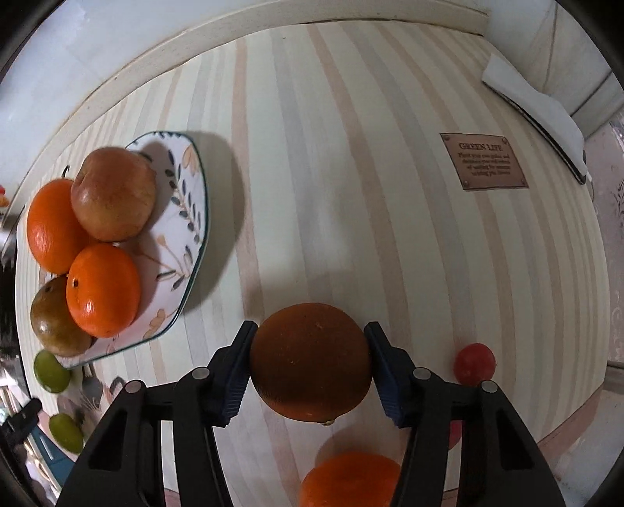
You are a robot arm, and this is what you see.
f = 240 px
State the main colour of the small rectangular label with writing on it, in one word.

Brown

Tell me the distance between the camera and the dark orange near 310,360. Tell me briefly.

Roughly 3.2 inches.

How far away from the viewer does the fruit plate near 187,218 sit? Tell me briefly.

Close to 5.5 inches.

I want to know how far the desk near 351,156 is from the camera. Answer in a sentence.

The desk near 351,156 sits about 5.7 inches away.

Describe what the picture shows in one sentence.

A black gripper holds a round brown object above a striped surface, with a patterned plate of fruit on the left and more orange, green and red items nearby.

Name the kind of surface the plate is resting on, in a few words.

A striped tabletop

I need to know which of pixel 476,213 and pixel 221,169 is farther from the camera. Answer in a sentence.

I think pixel 221,169.

